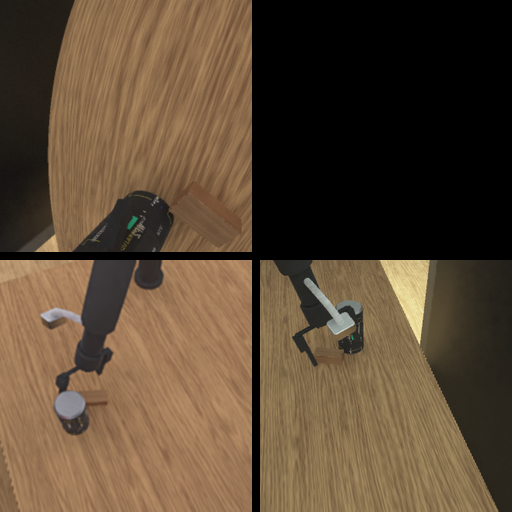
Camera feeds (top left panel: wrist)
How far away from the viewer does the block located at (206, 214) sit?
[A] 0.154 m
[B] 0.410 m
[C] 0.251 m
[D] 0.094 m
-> A
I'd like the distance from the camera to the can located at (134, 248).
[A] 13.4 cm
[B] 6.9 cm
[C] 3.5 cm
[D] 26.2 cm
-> A
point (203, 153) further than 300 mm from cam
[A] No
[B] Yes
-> A
